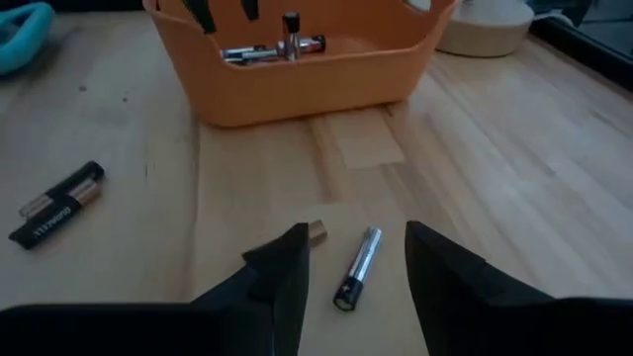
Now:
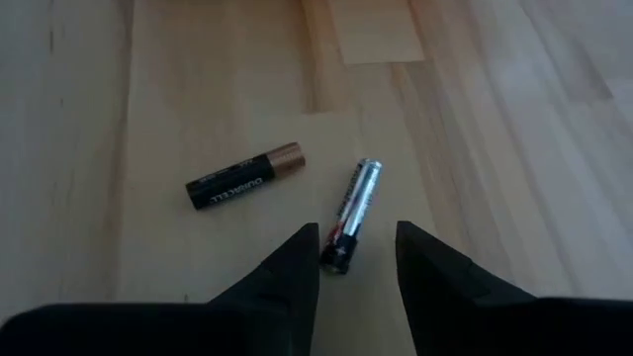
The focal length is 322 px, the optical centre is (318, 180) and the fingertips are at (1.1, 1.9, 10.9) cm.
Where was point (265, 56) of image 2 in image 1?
[290, 168]
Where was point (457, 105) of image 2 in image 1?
[436, 189]
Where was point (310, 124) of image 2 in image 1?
[327, 210]
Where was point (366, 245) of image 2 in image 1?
[372, 292]
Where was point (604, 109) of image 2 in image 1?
[553, 183]
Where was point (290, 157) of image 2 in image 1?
[318, 231]
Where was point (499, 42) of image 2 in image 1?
[460, 145]
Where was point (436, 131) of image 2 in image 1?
[422, 208]
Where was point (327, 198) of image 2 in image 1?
[343, 259]
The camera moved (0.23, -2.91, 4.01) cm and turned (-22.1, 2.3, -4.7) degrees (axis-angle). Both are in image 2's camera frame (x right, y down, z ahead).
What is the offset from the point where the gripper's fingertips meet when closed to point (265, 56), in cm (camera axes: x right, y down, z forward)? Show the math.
In image 1: (290, 168)
Lens distortion: small
Corrected for the turn = (290, 168) rotated by (22.1, -2.3, 4.7) degrees = (280, 32)
Disparity in y = 32 - 56 = -24 px
Pixels from centre = 32 - 180 = -148 px
Depth = (focal length * move down - pixels from centre * move ahead) / disparity = (322 * (-2.91) - (-148) * 4.01) / (-24) = (-937.02 - (-593.48)) / (-24) = -343.54 / (-24) = 14.3 cm
Right of the camera = (x - centre x) * depth / focal length = (265 - 318) * 14.3 / 322 = -2.4 cm
Down from the camera = (y - centre y) * depth / focal length = (56 - 180) * 14.3 / 322 = -5.5 cm
Offset = (right, down, depth) - fingertips = (-2.4, -5.5, 14.3) - (1.1, 1.9, 10.9) = (-3.5, -7.4, 3.4) cm
Is that point where the fingertips would close? no
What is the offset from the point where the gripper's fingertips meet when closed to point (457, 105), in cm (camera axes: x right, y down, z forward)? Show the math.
In image 1: (436, 189)
Lens distortion: small
Corrected for the turn = (436, 189) rotated by (22.1, -2.3, 4.7) degrees = (432, 71)
Disparity in y = 71 - 105 = -34 px
Pixels from centre = 71 - 180 = -109 px
Depth = (focal length * move down - pixels from centre * move ahead) / disparity = (322 * (-2.91) - (-109) * 4.01) / (-34) = (-937.02 - (-437.09)) / (-34) = -499.93 / (-34) = 14.7 cm
Right of the camera = (x - centre x) * depth / focal length = (457 - 318) * 14.7 / 322 = 6.3 cm
Down from the camera = (y - centre y) * depth / focal length = (105 - 180) * 14.7 / 322 = -3.4 cm
Offset = (right, down, depth) - fingertips = (6.3, -3.4, 14.7) - (1.1, 1.9, 10.9) = (5.2, -5.3, 3.8) cm
Is that point where the fingertips would close? no
